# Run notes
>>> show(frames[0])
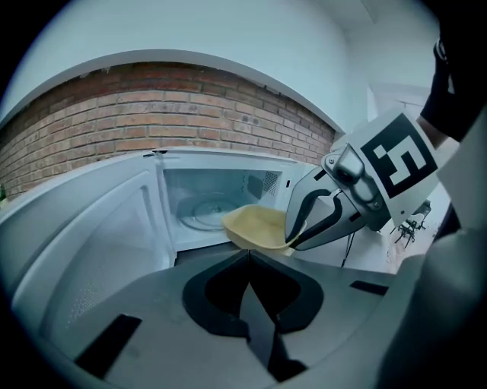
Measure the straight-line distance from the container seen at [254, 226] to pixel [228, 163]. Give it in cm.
14.9 cm
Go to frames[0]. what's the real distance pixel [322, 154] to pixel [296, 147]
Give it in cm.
46.2 cm
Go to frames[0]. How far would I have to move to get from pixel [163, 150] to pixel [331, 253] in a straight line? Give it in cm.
52.7 cm
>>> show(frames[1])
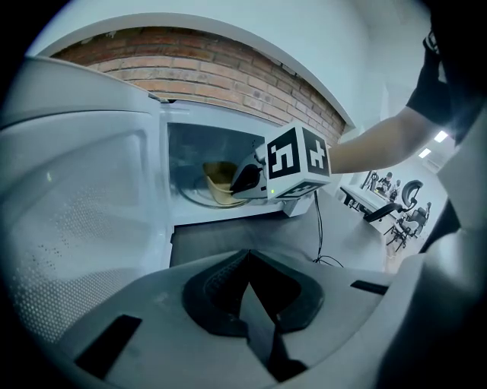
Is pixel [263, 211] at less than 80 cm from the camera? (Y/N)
Y
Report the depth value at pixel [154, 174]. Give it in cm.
12.8 cm
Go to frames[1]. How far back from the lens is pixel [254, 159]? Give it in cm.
21.0 cm
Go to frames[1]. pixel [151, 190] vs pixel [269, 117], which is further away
Pixel [269, 117]
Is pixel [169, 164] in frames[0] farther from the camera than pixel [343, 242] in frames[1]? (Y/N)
N
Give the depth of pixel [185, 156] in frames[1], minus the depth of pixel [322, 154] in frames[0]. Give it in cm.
-65.3 cm
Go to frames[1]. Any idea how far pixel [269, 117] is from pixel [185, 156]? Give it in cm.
52.0 cm
